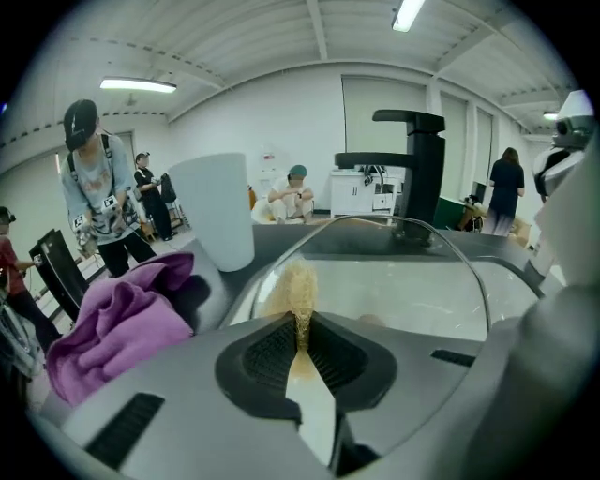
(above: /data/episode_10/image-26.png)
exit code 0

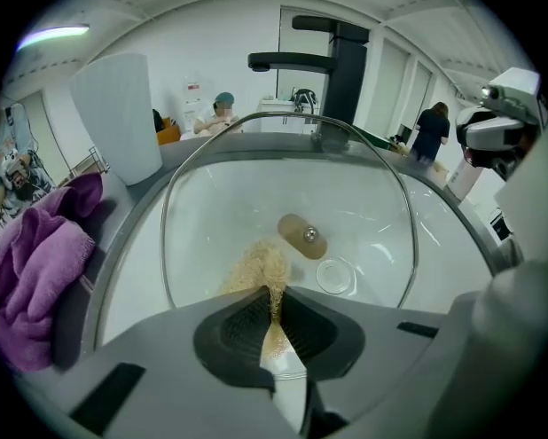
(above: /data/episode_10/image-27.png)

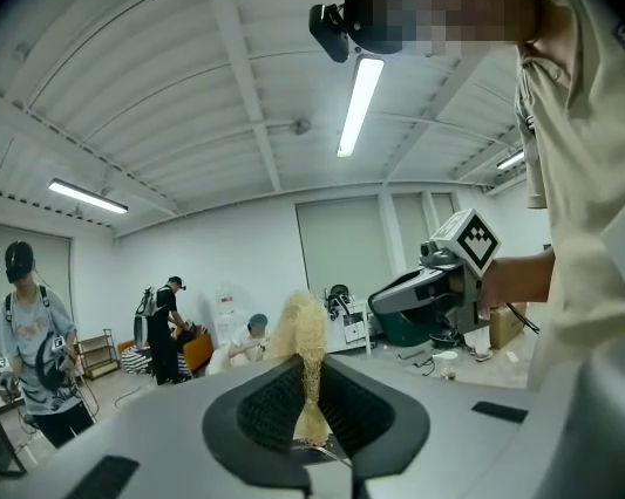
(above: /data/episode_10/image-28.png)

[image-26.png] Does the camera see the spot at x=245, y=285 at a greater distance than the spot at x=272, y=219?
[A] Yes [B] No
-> B
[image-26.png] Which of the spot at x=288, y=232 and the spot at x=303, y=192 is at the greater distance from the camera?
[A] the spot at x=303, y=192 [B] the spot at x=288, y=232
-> A
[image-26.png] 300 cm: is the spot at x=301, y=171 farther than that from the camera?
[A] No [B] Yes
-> A
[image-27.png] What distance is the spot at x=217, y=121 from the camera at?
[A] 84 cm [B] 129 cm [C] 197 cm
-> B
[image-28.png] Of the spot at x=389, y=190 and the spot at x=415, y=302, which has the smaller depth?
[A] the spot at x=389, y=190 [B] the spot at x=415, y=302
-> B
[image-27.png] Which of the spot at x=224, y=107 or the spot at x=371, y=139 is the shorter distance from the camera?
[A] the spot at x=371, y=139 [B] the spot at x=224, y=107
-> B
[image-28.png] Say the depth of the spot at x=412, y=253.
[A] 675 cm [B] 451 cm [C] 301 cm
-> C
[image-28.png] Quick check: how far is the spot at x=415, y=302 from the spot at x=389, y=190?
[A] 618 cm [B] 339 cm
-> B
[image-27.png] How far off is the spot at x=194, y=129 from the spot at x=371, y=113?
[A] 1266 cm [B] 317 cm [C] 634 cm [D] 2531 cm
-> B
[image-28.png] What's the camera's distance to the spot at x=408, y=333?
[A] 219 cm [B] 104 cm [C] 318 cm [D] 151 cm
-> A
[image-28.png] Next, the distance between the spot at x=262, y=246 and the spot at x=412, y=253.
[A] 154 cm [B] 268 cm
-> B
